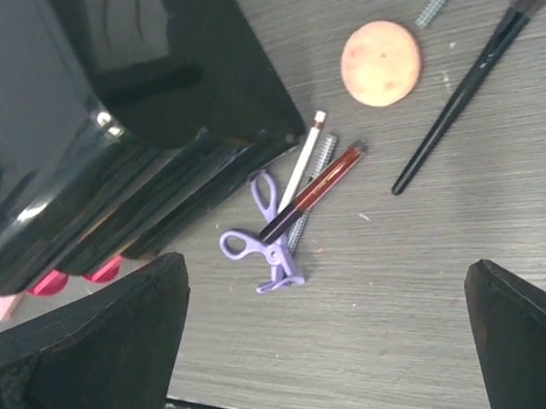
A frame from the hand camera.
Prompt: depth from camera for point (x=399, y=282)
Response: I'd estimate 36.8cm.

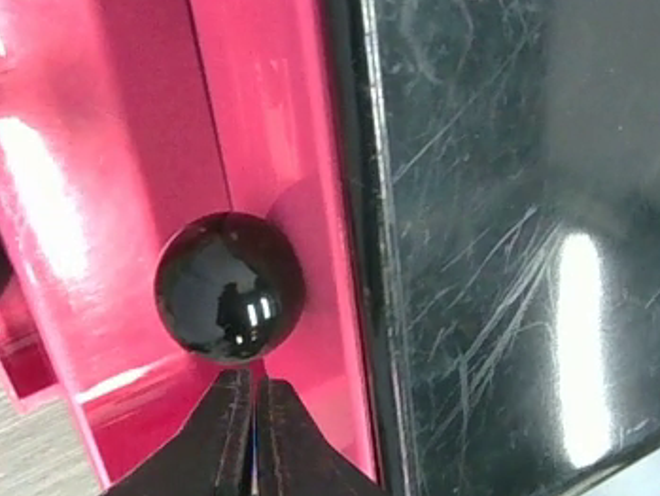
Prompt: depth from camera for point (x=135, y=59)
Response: I'd estimate 21.7cm.

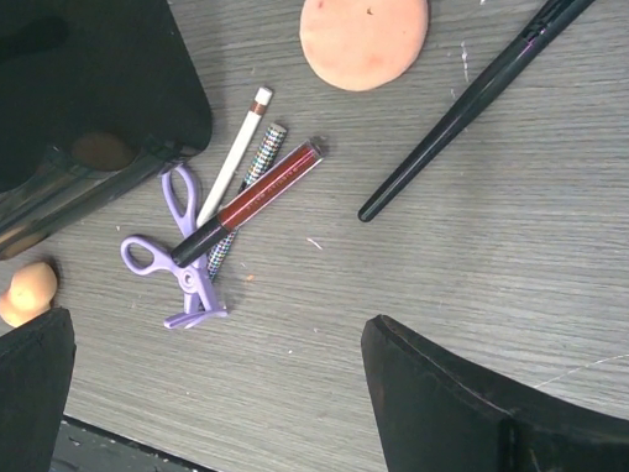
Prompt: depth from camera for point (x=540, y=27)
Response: I'd estimate 23.1cm.

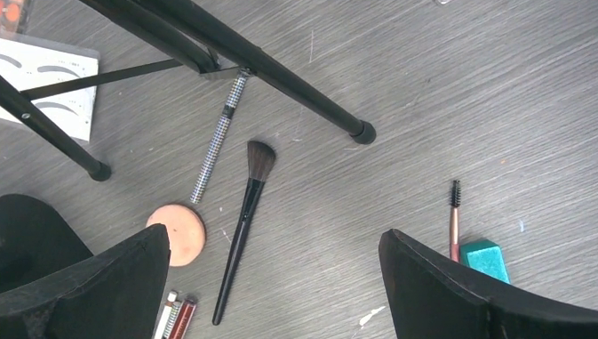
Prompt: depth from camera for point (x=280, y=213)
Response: I'd estimate 34.7cm.

